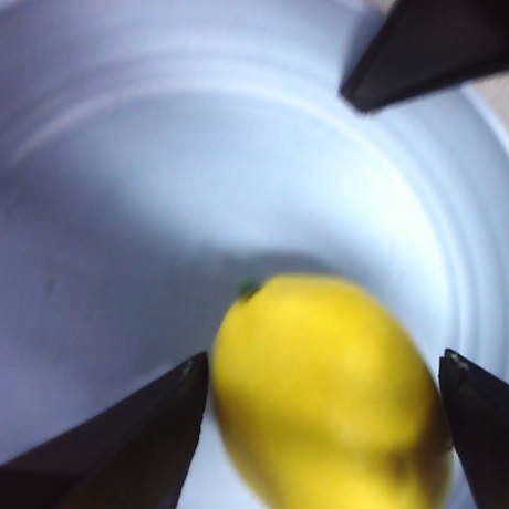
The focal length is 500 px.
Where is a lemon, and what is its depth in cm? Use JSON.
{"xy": [329, 409], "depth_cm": 11.0}
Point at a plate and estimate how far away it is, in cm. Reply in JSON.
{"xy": [130, 166], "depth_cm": 16.9}
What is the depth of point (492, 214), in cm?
18.8
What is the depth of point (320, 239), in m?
0.19
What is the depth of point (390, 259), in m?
0.20
